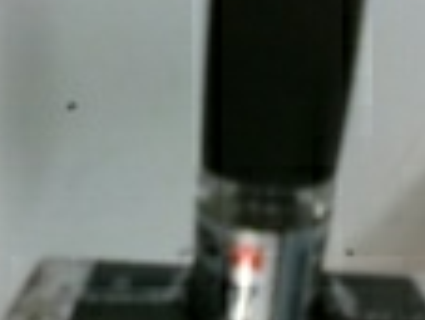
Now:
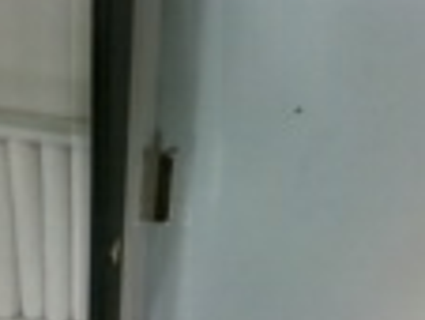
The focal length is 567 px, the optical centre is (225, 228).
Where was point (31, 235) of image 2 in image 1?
out of view
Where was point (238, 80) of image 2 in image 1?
out of view
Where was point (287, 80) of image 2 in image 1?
[71, 64]
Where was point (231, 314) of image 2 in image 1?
out of view
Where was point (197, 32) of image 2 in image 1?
out of view
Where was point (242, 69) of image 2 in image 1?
[5, 28]
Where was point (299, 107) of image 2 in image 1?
[83, 106]
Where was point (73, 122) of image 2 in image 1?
out of view
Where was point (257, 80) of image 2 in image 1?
[26, 51]
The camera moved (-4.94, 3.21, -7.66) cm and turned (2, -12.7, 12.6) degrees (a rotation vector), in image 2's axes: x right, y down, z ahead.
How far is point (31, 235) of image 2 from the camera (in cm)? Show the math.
In image 1: out of view, so can't triangulate
Depth by eye ≈ 21.8 cm
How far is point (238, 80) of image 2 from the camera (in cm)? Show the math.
In image 1: out of view, so can't triangulate
Depth by eye ≈ 28.5 cm
